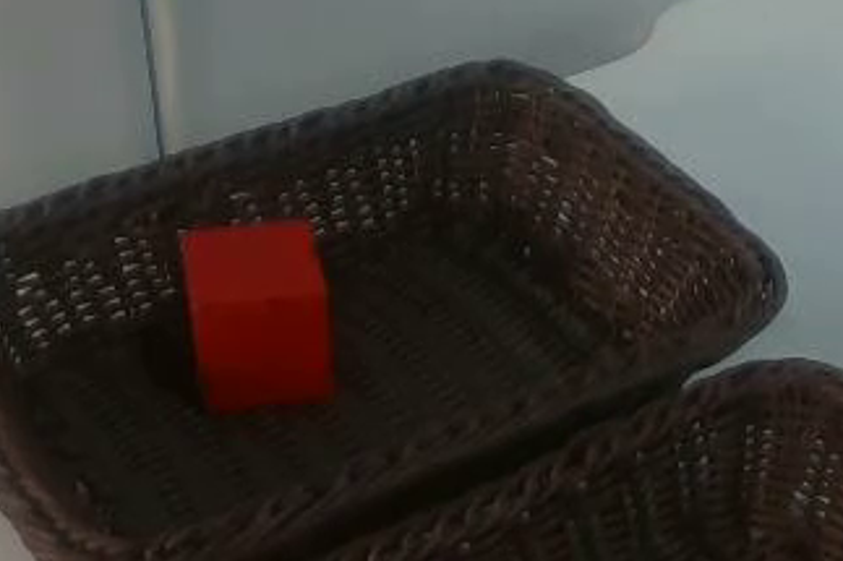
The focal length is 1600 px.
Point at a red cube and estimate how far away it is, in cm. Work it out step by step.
Location: (257, 283)
Edge pixels: (249, 225), (270, 402)
Span in pixels = √((270 - 249)² + (402 - 225)²) = 178 px
Real span ≈ 6.6 cm
Distance from the camera = focal length × real span / span in pixels = 1600 × 6.6 / 178 = 59.3 cm
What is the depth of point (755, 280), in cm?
58.1
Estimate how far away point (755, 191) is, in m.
0.733
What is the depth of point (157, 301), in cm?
63.6
